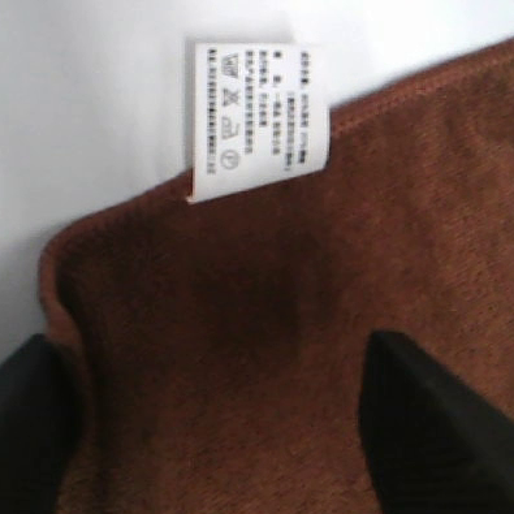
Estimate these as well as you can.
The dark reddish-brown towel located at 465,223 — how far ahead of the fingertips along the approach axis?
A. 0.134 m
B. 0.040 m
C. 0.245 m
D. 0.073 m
B
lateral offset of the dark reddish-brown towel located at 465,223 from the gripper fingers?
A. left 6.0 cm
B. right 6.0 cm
B
